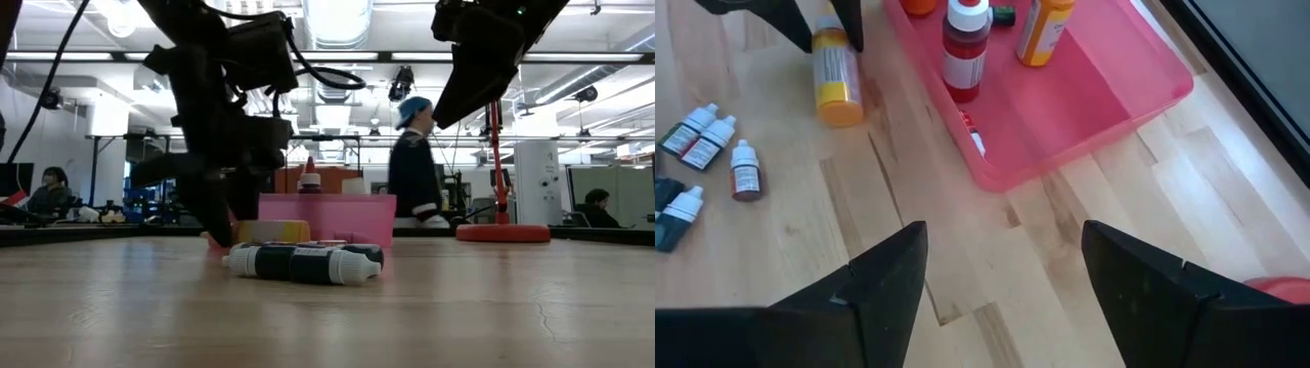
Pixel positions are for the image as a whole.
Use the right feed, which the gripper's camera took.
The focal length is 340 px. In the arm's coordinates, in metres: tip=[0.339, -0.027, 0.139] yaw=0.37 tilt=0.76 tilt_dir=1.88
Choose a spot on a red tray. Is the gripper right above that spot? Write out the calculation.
Red tray: at (1116, 92)
Spot straight below the gripper: (984, 287)
Error right in the picture ≈ 0.130 m
Error up in the picture ≈ 0.184 m
Picture right, in the arm's axes = (cos(yaw), sin(yaw)) = (cos(0.37), sin(0.37)) = (0.932, 0.362)
Picture up, in the arm's axes = (-sin(yaw), cos(yaw)) = (-0.362, 0.932)
Move = error right * picture right + error up * picture up = 0.130 * (0.932, 0.362) + 0.184 * (-0.362, 0.932) = (0.055, 0.219) m
Goal = tip + move = (0.339, -0.027) + (0.055, 0.219) = (0.394, 0.192) m
Distance to move = sqrt(0.055^2 + 0.219^2) = 0.226 m
Lined up (within 0.02 m)? 0.226 >= 0.02, so no
